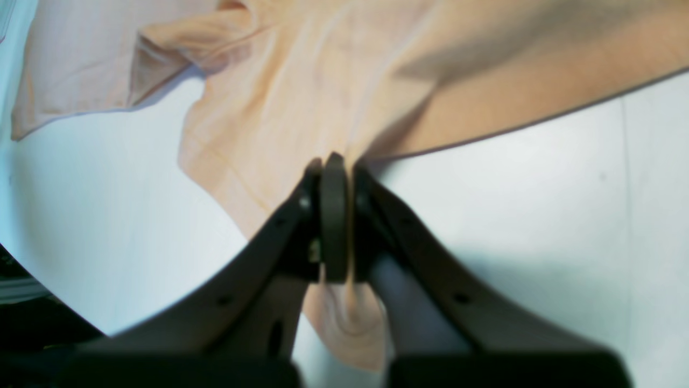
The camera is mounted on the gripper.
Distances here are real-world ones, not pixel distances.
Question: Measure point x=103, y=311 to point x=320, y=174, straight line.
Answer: Just about 260 millimetres.

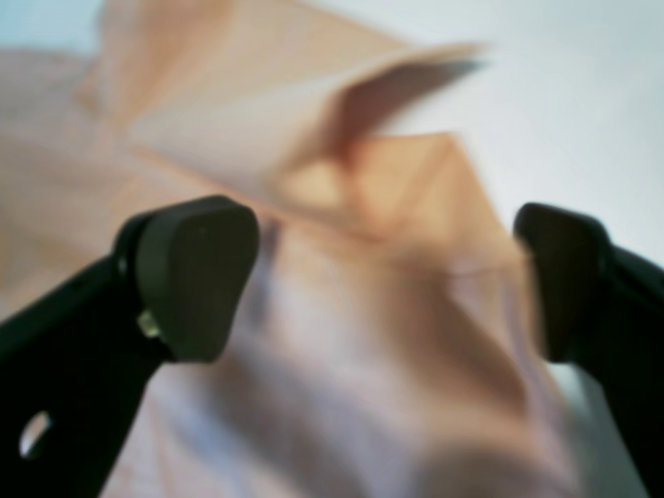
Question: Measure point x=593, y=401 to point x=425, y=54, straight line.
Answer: Just about 134 millimetres.

